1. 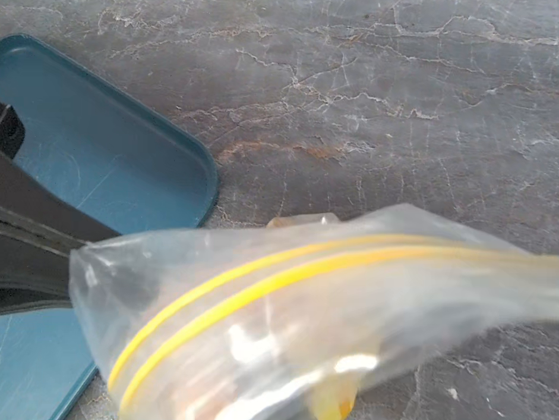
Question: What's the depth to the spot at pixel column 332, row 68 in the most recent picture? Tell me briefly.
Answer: I'd estimate 11.0 inches.

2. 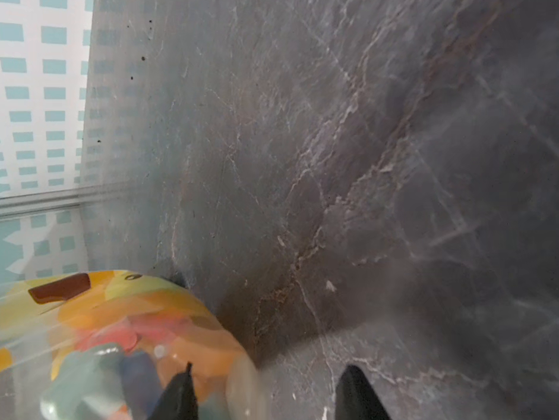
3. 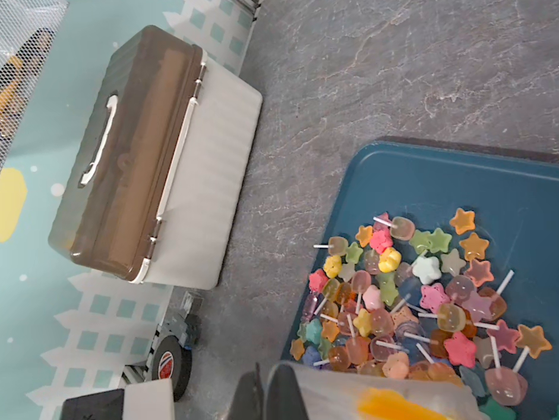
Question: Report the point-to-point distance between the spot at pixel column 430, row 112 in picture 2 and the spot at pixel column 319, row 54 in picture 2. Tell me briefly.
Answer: That's roughly 1.7 inches.

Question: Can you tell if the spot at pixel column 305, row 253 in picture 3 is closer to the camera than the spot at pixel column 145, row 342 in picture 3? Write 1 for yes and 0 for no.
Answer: 1

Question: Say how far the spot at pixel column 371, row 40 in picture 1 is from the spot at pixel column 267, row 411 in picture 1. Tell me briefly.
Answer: Close to 10.3 inches.

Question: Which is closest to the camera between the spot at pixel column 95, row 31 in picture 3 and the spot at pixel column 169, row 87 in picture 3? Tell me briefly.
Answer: That's the spot at pixel column 169, row 87 in picture 3.

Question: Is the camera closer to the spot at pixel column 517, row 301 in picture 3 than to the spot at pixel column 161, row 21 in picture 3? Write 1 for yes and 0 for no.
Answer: 1

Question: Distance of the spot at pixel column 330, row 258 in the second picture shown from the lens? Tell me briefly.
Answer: Around 5.3 inches.

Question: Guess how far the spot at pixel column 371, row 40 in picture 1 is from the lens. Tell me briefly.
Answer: Somewhere near 11.1 inches.

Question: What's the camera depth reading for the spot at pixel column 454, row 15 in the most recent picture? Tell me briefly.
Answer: Approximately 17.2 inches.

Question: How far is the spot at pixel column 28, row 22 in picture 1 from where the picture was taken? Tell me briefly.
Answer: About 14.1 inches.

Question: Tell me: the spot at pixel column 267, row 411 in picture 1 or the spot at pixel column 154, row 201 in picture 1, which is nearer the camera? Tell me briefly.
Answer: The spot at pixel column 267, row 411 in picture 1.

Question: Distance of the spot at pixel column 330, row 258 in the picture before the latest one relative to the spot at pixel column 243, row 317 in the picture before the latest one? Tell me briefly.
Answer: About 3.2 inches apart.

